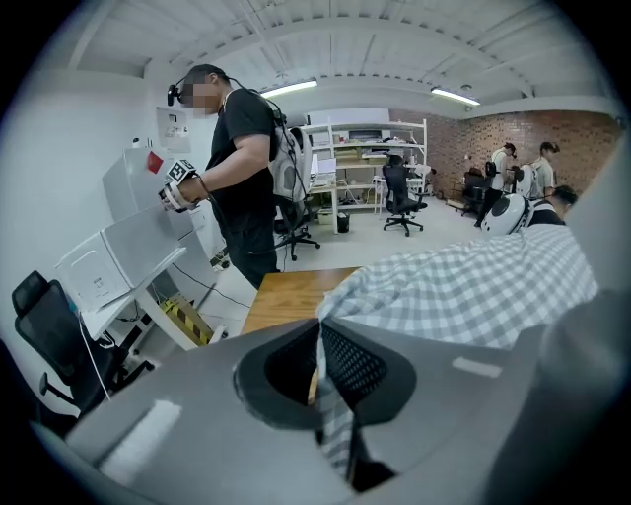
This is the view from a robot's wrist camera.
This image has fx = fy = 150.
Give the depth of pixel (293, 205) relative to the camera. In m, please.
1.65 m.

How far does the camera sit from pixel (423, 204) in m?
1.94 m.

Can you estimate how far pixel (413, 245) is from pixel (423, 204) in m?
0.67 m.

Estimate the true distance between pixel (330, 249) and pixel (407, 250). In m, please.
1.06 m.

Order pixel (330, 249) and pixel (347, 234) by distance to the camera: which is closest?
Pixel (330, 249).

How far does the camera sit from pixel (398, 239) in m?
2.09 m.

